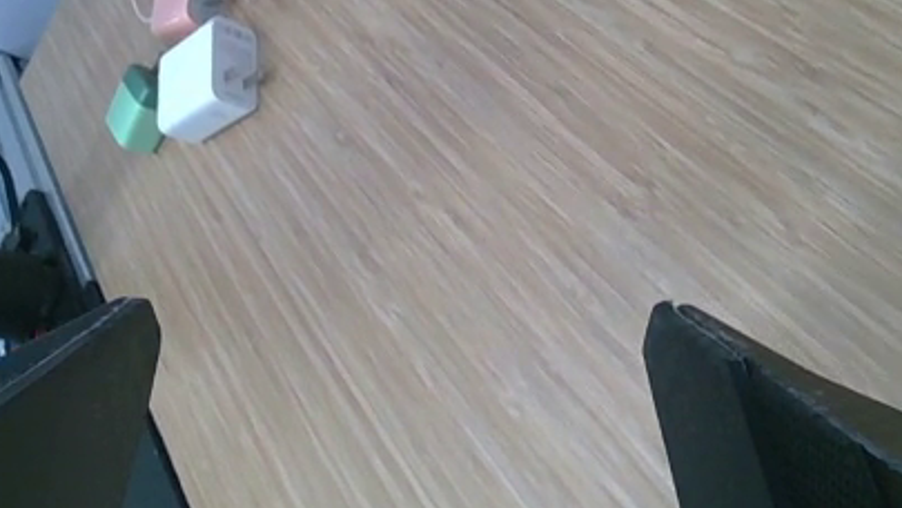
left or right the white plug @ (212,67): Left.
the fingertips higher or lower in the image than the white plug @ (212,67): Lower.
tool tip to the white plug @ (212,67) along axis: 289 mm.
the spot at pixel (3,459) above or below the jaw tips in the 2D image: Below.
